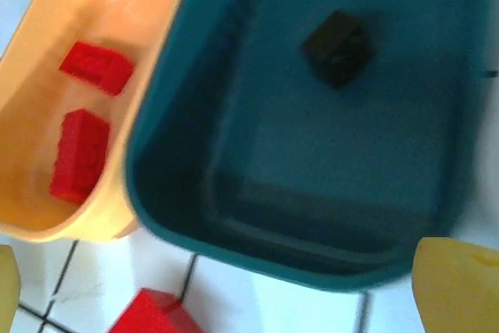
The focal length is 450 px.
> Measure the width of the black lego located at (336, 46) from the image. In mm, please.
approximately 40 mm
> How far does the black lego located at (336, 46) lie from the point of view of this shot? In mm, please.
approximately 244 mm
